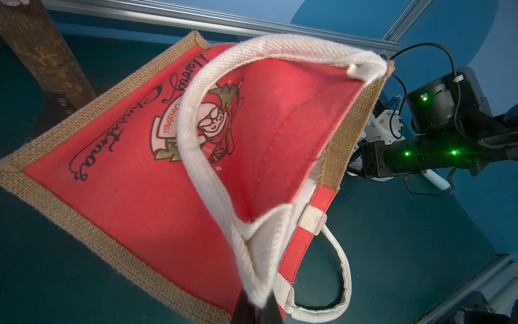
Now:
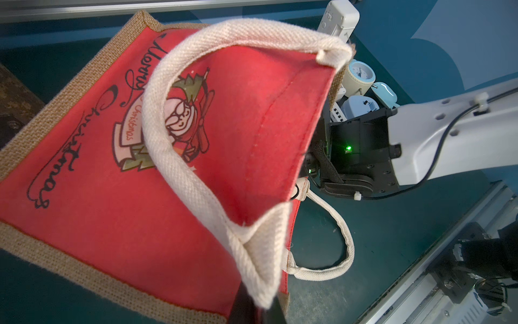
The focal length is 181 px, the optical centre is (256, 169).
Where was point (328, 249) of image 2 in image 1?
[326, 288]
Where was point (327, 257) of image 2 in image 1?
[324, 296]
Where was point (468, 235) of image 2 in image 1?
[471, 304]
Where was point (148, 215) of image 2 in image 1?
[188, 216]
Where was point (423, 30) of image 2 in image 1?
hidden
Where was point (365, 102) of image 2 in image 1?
hidden
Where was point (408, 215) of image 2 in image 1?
[412, 270]
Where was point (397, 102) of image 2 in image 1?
hidden
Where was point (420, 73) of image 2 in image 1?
hidden
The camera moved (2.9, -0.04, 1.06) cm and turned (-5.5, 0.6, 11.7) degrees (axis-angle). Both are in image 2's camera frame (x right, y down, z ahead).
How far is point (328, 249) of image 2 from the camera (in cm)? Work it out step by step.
In image 1: (326, 288)
Lens distortion: small, but non-square pixels can throw off triangulation
Estimated depth ≈ 32.6 cm
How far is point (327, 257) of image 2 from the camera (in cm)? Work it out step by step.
In image 1: (324, 296)
Lens distortion: small, but non-square pixels can throw off triangulation
Estimated depth ≈ 32.1 cm
